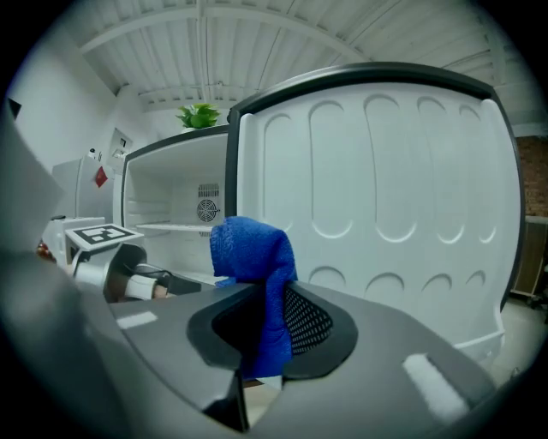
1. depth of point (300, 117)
It's 128 millimeters away.
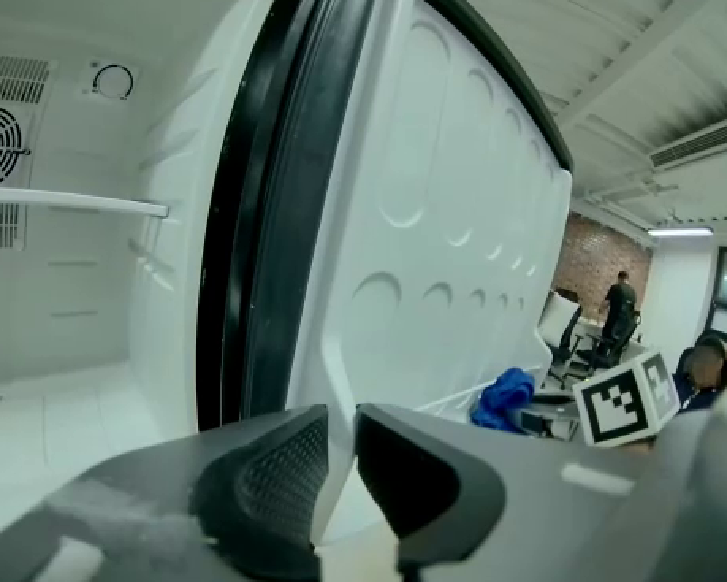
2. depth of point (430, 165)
It's 141 millimeters away.
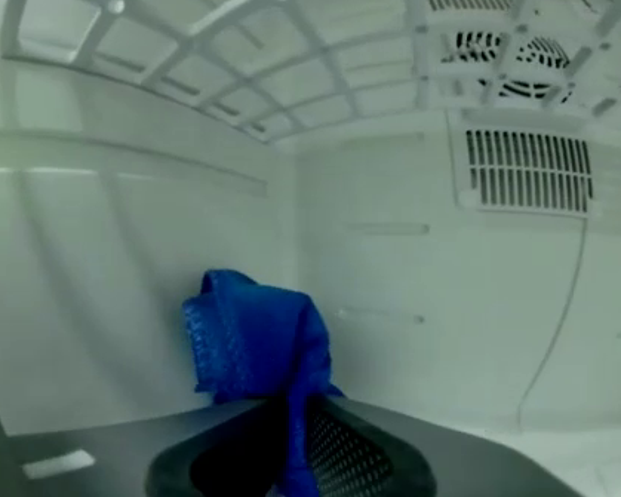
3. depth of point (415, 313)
It's 137 millimeters away.
